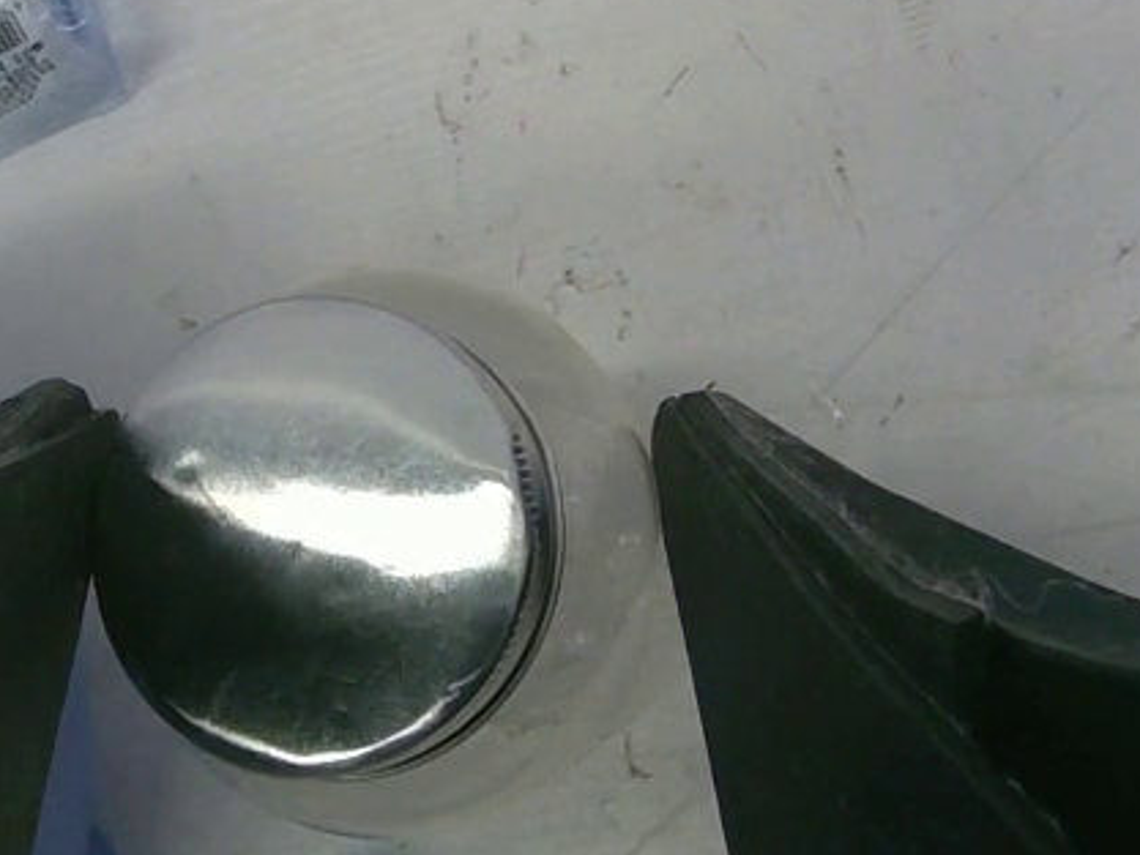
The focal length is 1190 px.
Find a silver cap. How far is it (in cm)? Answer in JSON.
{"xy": [329, 525], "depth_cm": 12.2}
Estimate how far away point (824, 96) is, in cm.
25.3
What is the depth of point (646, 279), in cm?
25.5
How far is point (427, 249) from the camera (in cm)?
27.2
